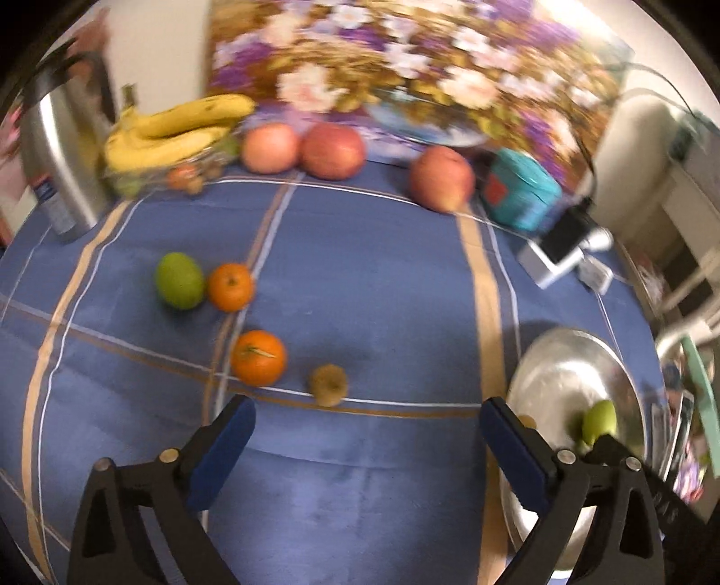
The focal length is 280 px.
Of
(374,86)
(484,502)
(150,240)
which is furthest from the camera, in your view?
(374,86)

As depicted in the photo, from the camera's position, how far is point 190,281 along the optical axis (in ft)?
0.58

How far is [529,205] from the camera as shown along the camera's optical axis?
0.939 feet

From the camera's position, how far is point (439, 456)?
0.17m

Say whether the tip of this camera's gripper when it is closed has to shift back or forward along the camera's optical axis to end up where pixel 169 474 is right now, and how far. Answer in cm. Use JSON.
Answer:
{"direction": "back", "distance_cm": 7.8}

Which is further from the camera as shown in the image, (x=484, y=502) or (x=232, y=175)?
(x=232, y=175)

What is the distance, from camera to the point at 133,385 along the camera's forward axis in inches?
5.93

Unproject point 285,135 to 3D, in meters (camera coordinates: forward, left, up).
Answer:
(0.259, 0.092, 0.209)

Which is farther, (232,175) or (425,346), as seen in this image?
(232,175)

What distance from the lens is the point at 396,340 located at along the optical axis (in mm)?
209

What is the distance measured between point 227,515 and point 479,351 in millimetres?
227

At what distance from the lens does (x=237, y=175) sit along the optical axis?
0.28 metres

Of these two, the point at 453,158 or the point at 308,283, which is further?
the point at 453,158

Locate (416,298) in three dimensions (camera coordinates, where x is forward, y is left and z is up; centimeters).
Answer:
(23.0, -4.4, 1.5)

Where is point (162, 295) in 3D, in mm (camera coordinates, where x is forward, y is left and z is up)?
(172, 156, 16)

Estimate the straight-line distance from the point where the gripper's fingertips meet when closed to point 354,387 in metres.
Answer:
0.06

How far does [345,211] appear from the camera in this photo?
27.2cm

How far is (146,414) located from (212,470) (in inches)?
5.41

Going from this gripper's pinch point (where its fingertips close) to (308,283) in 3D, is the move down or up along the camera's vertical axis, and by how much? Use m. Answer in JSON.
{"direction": "up", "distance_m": 0.061}

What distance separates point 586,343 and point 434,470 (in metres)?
0.20

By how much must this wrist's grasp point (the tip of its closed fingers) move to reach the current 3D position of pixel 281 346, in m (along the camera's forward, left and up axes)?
(0.045, 0.054, 0.015)

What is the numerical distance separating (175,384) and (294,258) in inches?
5.65

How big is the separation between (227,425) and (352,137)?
307 mm

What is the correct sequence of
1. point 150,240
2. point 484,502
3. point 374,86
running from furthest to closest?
point 374,86 → point 150,240 → point 484,502

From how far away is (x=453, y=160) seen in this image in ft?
0.85

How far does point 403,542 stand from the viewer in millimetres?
137

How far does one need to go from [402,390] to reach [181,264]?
7.57 inches
